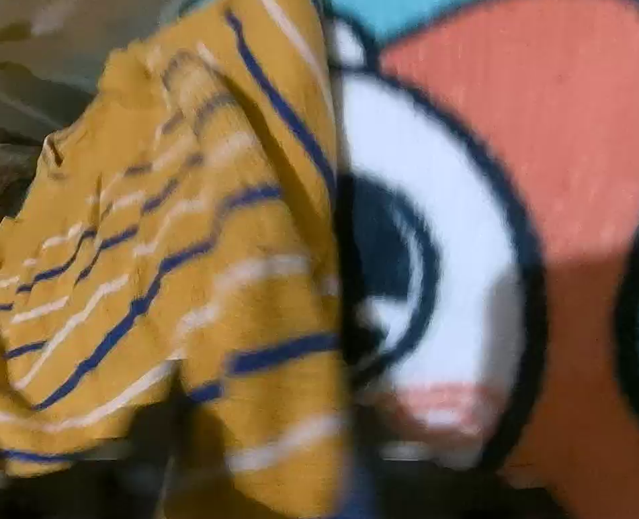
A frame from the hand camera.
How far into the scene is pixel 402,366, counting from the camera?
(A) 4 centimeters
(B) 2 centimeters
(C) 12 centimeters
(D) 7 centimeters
C
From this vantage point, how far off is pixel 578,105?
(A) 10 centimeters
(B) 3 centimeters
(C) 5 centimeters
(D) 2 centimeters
A
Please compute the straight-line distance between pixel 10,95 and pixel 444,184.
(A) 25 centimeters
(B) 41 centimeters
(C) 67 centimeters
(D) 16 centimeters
B
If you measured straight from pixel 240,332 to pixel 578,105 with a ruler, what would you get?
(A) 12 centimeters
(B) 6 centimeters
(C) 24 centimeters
A
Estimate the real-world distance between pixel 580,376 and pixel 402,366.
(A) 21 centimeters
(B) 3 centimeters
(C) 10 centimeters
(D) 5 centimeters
D
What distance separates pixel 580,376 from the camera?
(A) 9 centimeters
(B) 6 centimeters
A
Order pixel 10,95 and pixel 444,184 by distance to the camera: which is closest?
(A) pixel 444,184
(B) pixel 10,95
A
